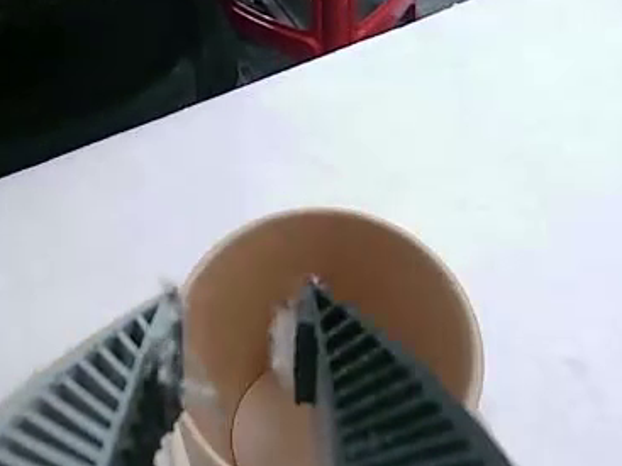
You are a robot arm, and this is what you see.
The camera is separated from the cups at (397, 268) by 0.229 meters.
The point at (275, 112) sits 0.482 meters from the camera.
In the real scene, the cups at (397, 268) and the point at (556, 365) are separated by 0.197 meters, point to point.
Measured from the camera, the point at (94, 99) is 0.782 meters away.
